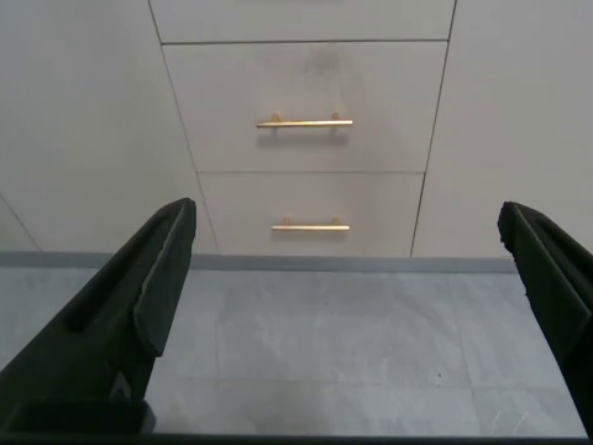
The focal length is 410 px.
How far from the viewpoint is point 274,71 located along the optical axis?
1.917 feet

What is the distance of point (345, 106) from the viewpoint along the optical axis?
0.62 m

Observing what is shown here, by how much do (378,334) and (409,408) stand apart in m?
0.15

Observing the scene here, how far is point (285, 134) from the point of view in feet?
2.17

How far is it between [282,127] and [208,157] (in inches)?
5.74

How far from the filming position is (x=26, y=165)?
0.76 meters

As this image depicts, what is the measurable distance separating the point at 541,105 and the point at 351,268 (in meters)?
0.50

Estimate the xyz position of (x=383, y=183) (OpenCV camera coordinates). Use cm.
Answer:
(16.0, -7.2, 73.0)

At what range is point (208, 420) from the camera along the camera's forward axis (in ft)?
2.40

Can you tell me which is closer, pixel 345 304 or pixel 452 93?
pixel 452 93

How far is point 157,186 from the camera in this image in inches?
30.24

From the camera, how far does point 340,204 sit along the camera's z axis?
0.77 metres

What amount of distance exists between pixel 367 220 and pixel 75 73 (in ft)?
1.81

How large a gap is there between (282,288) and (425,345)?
325 millimetres

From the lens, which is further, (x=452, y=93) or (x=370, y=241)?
(x=370, y=241)

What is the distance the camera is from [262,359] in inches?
31.32

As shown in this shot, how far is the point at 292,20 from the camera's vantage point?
1.743 ft

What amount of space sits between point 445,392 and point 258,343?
369 millimetres

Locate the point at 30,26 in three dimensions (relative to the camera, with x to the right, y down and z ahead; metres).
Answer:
(-0.361, -0.267, 0.564)

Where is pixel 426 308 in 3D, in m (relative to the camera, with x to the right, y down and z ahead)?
(0.276, 0.182, 0.838)
